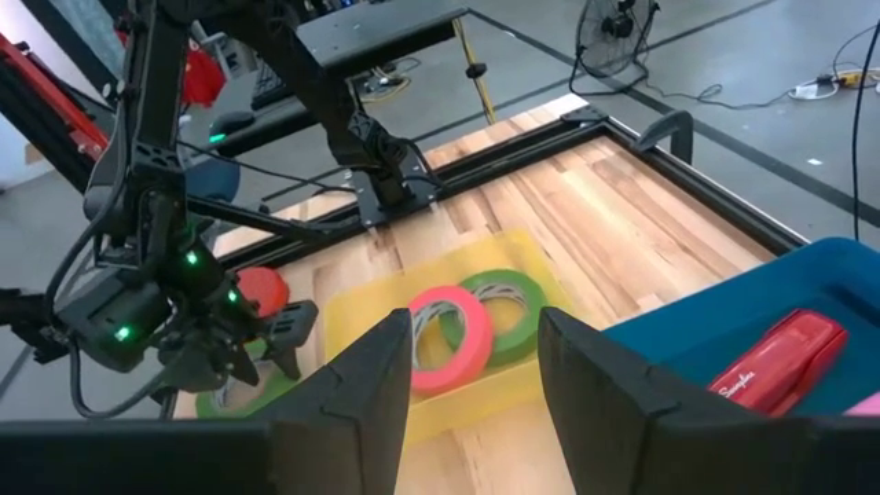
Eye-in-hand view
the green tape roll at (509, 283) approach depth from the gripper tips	38.4 centimeters
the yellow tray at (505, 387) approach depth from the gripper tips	24.4 centimeters
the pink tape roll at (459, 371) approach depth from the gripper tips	27.0 centimeters
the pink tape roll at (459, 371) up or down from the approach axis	down
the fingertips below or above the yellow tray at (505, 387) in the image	above
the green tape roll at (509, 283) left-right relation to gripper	right
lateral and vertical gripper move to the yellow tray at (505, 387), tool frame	5.3 centimeters right, 20.6 centimeters down
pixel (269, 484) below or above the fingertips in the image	below
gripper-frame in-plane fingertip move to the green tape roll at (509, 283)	7.5 centimeters right, 16.6 centimeters down
